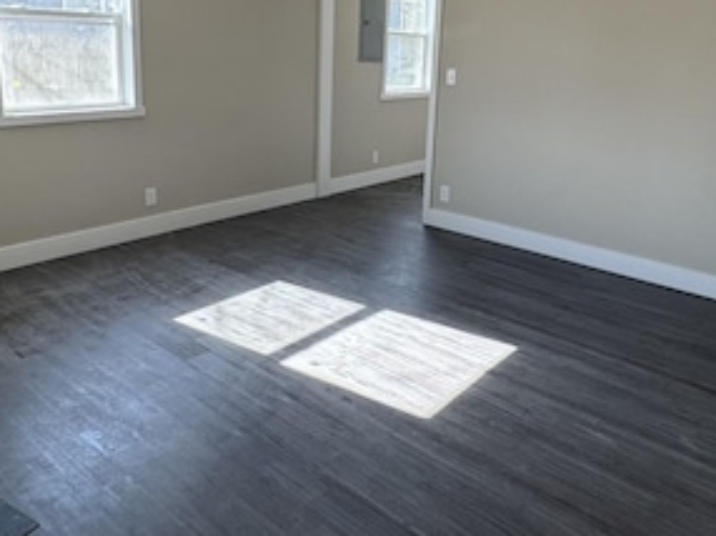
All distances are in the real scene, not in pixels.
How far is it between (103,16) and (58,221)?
140 centimetres

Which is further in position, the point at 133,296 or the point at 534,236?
the point at 534,236

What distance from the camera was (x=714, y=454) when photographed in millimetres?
2523

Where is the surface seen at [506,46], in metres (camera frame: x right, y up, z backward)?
(1.12, 1.66, -4.43)

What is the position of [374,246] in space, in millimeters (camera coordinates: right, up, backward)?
(140, 196, -4749)

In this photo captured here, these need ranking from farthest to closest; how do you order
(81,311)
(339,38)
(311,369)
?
(339,38) → (81,311) → (311,369)

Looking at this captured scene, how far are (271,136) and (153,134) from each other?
113 centimetres

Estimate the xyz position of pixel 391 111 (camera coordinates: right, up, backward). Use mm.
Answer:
(380, 1698, -6516)

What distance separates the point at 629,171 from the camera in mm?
4110

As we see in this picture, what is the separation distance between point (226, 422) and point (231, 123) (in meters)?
3.08

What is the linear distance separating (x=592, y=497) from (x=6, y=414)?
2250mm

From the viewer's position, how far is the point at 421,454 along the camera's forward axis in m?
2.47

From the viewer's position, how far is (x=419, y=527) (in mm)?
2138

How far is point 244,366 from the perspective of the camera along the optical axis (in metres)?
3.03

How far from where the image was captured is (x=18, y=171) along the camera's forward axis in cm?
400

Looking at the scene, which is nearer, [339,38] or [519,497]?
[519,497]

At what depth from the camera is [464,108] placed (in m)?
4.81

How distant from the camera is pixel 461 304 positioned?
3.79 m

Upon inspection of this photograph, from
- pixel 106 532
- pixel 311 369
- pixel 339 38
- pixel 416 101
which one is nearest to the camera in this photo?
pixel 106 532

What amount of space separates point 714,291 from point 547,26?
2081 millimetres

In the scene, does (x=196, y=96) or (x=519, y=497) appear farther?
(x=196, y=96)

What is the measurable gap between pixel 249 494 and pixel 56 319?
5.87ft

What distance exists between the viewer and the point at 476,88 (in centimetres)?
469
